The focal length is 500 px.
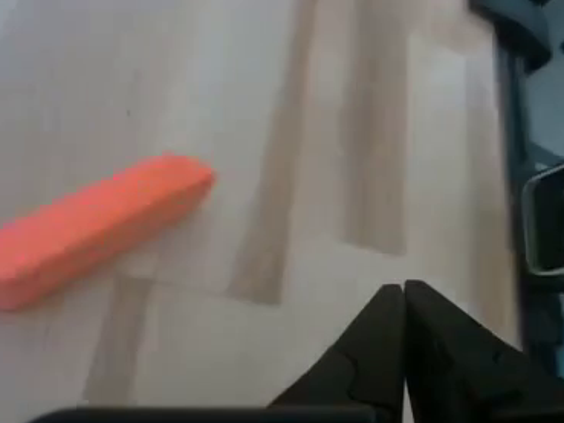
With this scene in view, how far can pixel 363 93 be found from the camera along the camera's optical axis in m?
0.189

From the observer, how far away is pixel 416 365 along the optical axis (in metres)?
0.083

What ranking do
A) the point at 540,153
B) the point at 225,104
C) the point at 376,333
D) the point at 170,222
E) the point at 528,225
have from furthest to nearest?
the point at 540,153
the point at 528,225
the point at 225,104
the point at 170,222
the point at 376,333

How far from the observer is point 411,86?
0.665 feet

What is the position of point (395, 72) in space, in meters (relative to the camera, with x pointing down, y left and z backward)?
(-0.058, -0.047, -0.201)

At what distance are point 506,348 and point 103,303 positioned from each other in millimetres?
96

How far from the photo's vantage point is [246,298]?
0.141 metres

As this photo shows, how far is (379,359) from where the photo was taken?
67 mm

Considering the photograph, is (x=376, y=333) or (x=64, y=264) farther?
(x=64, y=264)

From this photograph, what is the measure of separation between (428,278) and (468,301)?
1.9 cm

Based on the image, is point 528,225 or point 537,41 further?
point 537,41

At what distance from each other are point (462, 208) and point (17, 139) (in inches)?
5.80

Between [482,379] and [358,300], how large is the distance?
0.314 feet

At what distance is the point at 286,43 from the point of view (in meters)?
0.183

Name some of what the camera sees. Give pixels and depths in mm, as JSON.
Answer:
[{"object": "orange stick", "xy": [75, 229], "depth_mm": 120}]

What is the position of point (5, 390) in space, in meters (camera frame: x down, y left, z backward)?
(0.038, 0.058, -0.114)

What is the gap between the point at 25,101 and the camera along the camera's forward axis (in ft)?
0.457

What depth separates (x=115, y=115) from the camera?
0.147 m
